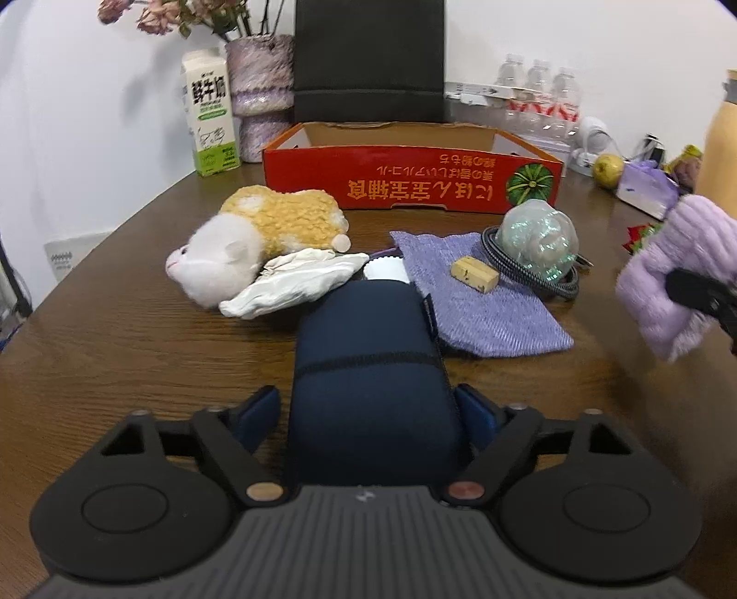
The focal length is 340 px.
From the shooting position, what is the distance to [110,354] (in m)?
0.186

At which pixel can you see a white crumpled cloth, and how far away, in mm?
(295, 280), 185 mm

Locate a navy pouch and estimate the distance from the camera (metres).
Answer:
[368,350], 0.151 metres

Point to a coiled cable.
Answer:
[529, 276]

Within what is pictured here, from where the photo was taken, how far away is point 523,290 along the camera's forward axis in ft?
0.757

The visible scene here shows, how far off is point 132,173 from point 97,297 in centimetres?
63.0

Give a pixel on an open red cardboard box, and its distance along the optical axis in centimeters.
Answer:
(410, 184), 33.4 centimeters

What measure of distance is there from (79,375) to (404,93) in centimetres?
57.1

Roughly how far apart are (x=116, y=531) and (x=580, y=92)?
86.2 centimetres

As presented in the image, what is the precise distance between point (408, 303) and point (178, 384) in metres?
0.137

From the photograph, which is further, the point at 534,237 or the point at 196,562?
the point at 534,237

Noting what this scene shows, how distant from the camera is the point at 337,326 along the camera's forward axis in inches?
6.54

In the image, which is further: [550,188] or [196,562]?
[550,188]

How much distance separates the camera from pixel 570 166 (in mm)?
604

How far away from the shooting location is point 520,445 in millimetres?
75

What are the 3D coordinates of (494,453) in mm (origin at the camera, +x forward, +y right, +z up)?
(73, 30, -35)

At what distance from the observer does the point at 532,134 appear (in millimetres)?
562

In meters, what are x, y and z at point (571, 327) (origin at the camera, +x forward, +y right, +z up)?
(0.205, 0.140, -0.014)

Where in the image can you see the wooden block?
(474, 274)

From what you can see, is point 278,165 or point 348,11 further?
point 348,11

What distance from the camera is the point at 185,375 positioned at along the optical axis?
0.176 meters

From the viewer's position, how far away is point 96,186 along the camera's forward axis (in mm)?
669

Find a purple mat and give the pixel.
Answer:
(482, 304)
